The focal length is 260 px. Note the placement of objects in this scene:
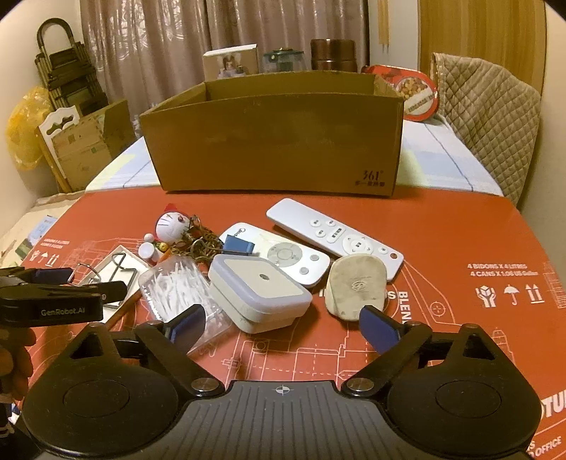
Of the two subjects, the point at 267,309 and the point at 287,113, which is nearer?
the point at 267,309

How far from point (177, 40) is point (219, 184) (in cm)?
150.6

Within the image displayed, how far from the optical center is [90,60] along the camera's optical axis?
1.210 metres

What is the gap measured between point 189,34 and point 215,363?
1.727m

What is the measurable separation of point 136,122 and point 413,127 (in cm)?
182.6

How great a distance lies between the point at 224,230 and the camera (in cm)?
30.2

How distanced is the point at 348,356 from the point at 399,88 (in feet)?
1.984

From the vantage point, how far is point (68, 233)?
33.8 cm

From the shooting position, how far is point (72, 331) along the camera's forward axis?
0.203 meters

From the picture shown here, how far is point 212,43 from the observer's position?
1131 millimetres

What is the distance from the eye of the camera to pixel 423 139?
0.453m

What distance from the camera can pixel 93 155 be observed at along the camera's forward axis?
3.207ft

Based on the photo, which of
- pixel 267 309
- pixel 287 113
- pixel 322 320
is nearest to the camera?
pixel 267 309

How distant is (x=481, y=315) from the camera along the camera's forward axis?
183 mm

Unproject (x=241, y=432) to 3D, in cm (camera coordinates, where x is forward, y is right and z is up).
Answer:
(4.3, -0.8, -3.7)

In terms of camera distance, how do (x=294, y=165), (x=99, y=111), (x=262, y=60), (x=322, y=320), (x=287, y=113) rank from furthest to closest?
(x=99, y=111) > (x=262, y=60) > (x=294, y=165) > (x=287, y=113) > (x=322, y=320)

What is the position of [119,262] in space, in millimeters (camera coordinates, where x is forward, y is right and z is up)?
(272, -193, -20)

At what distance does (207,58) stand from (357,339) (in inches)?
25.63

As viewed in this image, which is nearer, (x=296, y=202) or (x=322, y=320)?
(x=322, y=320)

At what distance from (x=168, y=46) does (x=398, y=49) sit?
4.364 ft

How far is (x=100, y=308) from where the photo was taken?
157mm

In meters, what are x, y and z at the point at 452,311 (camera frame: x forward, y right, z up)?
(0.193, 0.148, -0.058)

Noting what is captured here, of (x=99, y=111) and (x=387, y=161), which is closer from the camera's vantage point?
(x=387, y=161)
